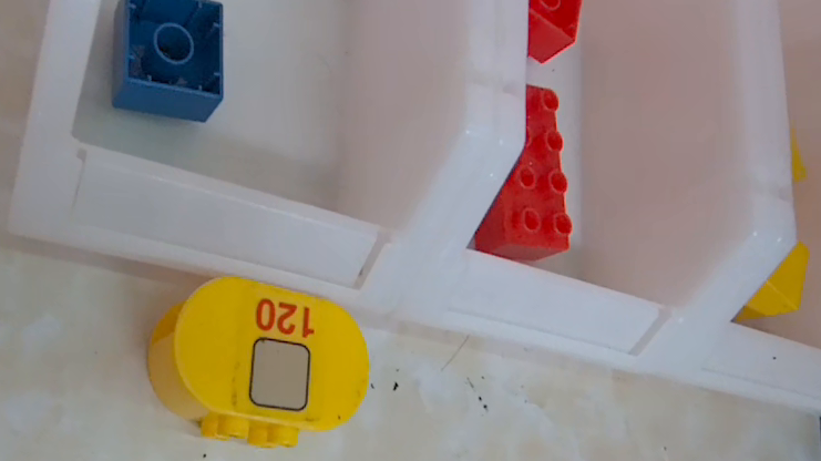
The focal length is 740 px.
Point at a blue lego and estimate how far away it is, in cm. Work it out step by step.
Pixel: (171, 50)
Edge pixels: (120, 45), (224, 63)
Size in the image = sqrt((224 - 120)^2 + (63 - 45)^2) = 106 px
Real size ≈ 3.4 cm
Depth = focal length * real size / size in the image = 740 * 3.4 / 106 = 23.7 cm
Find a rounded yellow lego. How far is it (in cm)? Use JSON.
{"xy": [258, 362], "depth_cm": 21.9}
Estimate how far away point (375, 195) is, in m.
0.25
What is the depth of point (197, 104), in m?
0.24
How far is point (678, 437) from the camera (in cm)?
33.2
